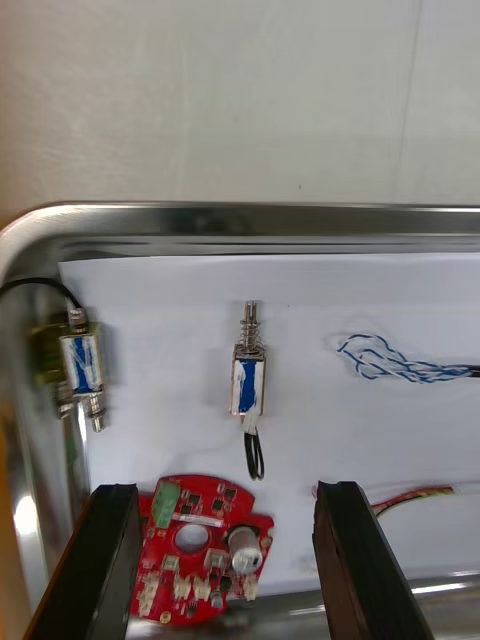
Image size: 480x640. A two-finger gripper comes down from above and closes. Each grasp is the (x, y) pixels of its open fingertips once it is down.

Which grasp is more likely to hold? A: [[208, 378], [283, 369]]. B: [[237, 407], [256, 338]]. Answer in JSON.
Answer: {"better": "A", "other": "slips"}

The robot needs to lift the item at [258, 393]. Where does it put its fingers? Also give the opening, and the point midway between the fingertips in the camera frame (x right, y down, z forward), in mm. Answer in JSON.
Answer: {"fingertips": [[211, 373], [281, 385]], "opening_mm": 35, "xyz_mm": [8, 34, 192]}

